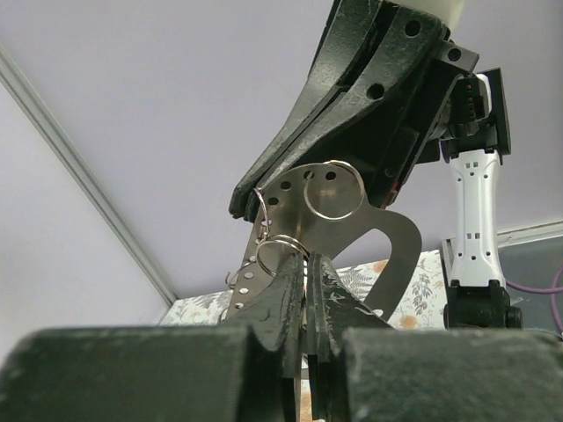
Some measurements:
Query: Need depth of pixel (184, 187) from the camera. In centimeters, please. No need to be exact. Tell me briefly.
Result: The camera sees pixel (184, 187) at a depth of 88 centimeters.
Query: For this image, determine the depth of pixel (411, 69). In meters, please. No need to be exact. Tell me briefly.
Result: Pixel (411, 69) appears at a camera distance of 0.16 meters.
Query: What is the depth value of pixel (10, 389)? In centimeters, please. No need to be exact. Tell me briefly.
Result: The z-distance from the camera to pixel (10, 389) is 3 centimeters.
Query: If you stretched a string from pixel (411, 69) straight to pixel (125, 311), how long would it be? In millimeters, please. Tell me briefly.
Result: The estimated distance from pixel (125, 311) to pixel (411, 69) is 941 millimeters.
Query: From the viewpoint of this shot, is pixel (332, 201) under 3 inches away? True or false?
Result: False.
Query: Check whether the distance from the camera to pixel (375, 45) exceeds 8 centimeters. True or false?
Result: True.
